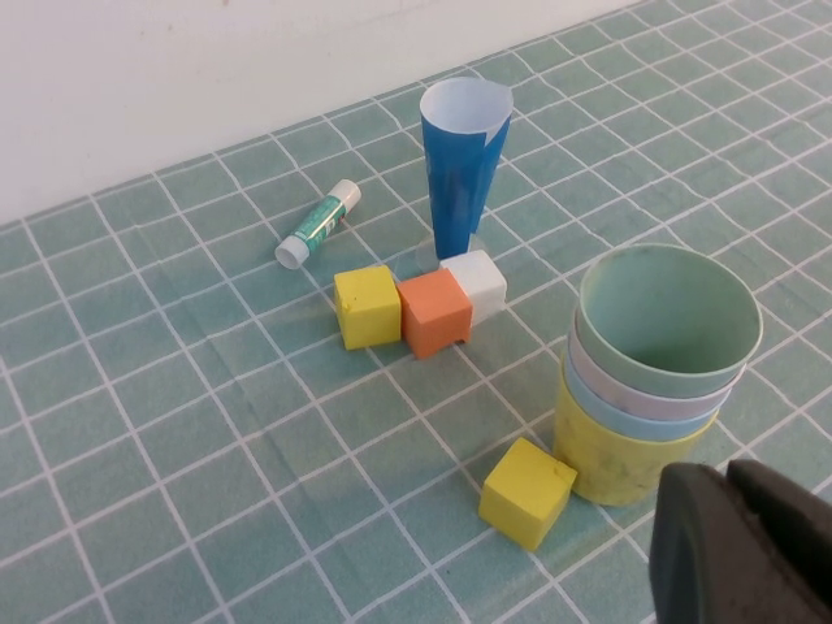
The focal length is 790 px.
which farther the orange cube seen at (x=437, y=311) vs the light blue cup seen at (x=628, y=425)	orange cube
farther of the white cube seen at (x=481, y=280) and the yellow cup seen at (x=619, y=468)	white cube
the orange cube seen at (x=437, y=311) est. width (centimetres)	4.3
